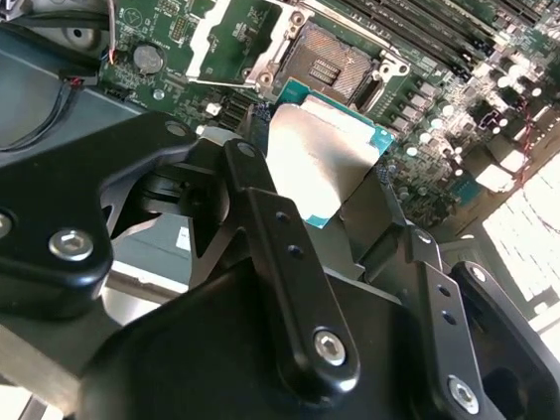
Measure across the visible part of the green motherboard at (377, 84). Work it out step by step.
Physical size ≈ 32.7 cm
Edges: (102, 84), (555, 84)
Size in pixels = 555 - 102 = 453 px
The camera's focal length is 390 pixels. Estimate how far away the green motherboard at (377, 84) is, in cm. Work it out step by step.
Distance = focal length · physical size / size in pixels = 390 · 32.7 / 453 = 28.2 cm
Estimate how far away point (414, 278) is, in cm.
9.8
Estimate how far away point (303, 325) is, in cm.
6.3
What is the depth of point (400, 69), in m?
0.275
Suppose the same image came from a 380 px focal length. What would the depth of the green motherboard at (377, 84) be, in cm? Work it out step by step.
Distance = focal length · physical size / size in pixels = 380 · 32.7 / 453 = 27.4 cm
